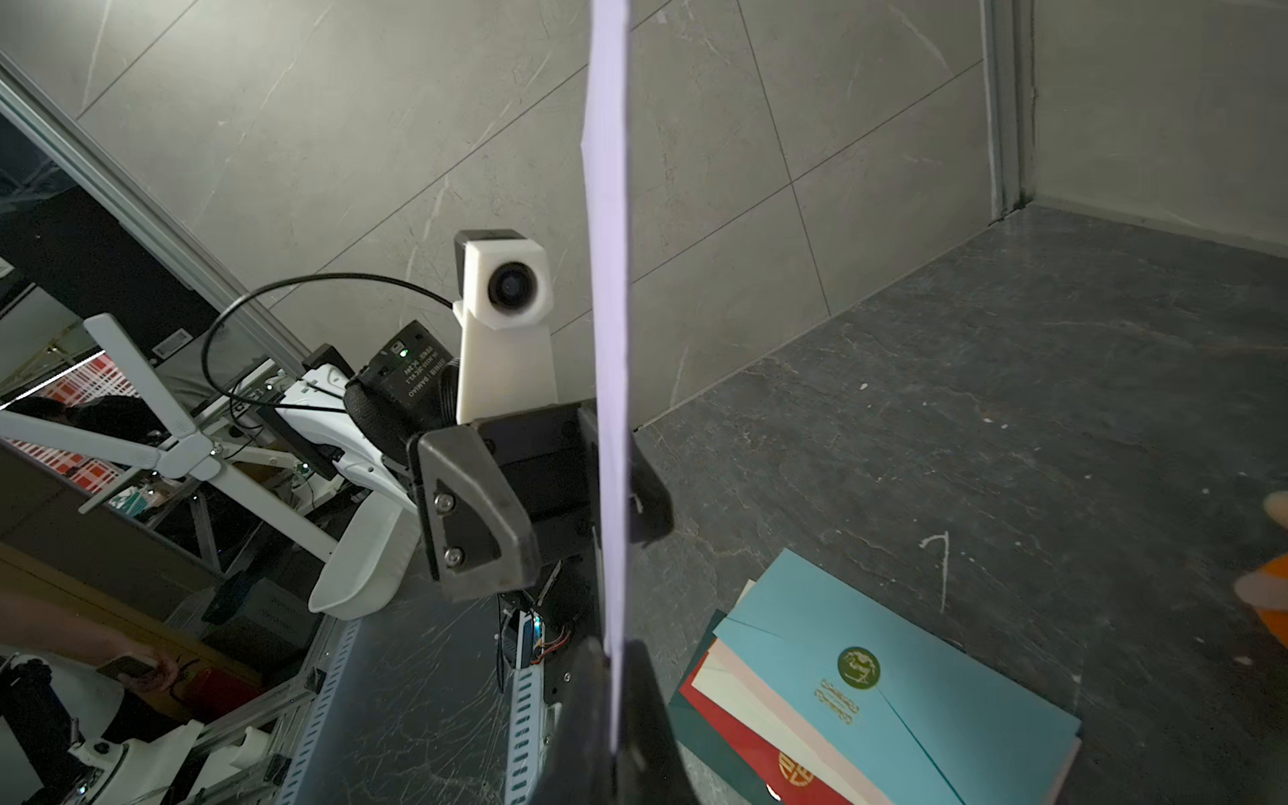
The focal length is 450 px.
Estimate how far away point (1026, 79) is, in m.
0.579
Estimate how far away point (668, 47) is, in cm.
55.3
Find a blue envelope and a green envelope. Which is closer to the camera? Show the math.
Blue envelope: at (936, 728), depth ≈ 31.0 cm
Green envelope: at (695, 733), depth ≈ 38.6 cm
Comparison: 31.0 < 38.6
Answer: blue envelope
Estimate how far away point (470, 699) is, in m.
0.531
